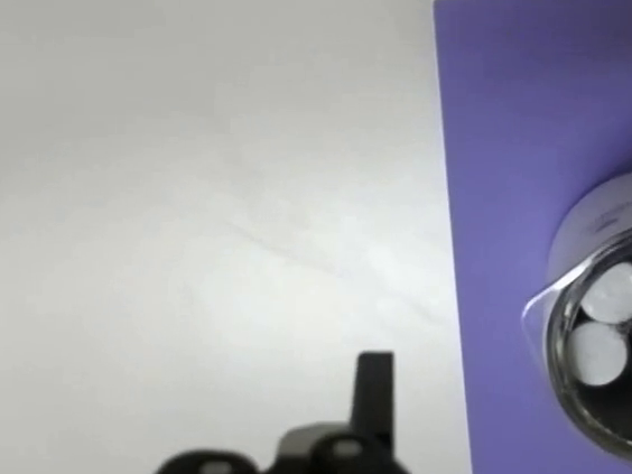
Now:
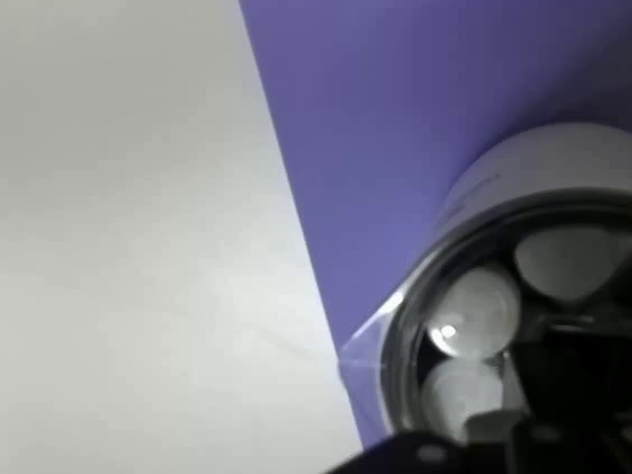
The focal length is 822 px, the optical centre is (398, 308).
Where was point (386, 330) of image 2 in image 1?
[554, 299]
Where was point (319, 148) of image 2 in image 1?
[475, 165]
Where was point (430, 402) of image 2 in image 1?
[571, 351]
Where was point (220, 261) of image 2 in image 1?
[381, 241]
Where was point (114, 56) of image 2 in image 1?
[330, 77]
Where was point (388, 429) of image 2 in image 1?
[544, 368]
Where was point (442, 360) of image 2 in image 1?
[584, 322]
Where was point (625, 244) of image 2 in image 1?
out of view
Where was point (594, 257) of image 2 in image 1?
out of view
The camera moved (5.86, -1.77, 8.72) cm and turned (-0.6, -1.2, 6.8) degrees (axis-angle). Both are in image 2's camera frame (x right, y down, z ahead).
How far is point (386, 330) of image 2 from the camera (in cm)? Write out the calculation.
In image 1: (554, 299)
Lens distortion: small
Without the rotation = (554, 299) rotated by (0.6, 1.2, -6.8) degrees = (569, 271)
Parallax in x = 569 − 386 = 183 px
Pixels from centre = 569 − 398 = 171 px
Depth = (focal length × move right − pixels from centre × move ahead) / parallax = (822 × 5.86 − 171 × 8.72) / 183 = (4816.92 − 1491.12) / 183 = 3325.8 / 183 = 18.2 cm
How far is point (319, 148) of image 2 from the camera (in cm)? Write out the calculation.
In image 1: (475, 165)
Lens distortion: small
Without the rotation = (475, 165) rotated by (0.6, 1.2, -6.8) degrees = (474, 147)
Parallax in x = 474 − 319 = 155 px
Pixels from centre = 474 − 398 = 76 px
Depth = (focal length × move right − pixels from centre × move ahead) / parallax = (822 × 5.86 − 76 × 8.72) / 155 = (4816.92 − 662.72) / 155 = 4154.2 / 155 = 26.8 cm
